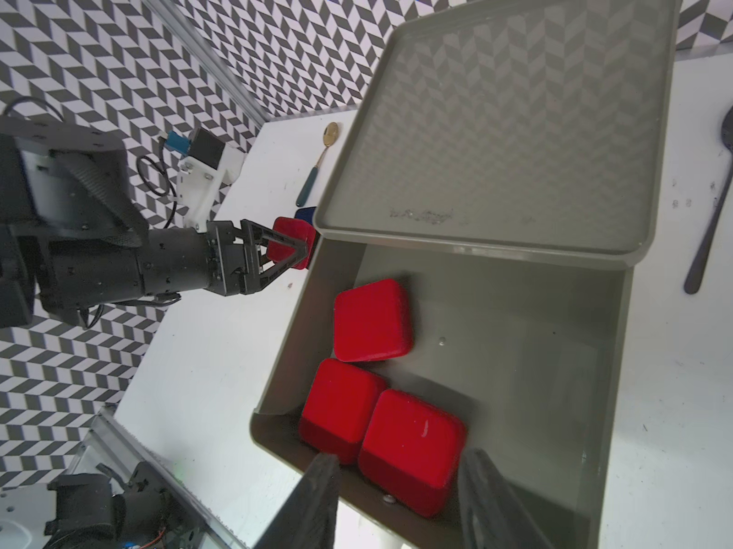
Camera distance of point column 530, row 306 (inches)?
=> approx. 7.6 inches
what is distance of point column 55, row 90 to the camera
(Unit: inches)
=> approx. 20.8 inches
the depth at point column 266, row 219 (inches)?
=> approx. 24.5 inches
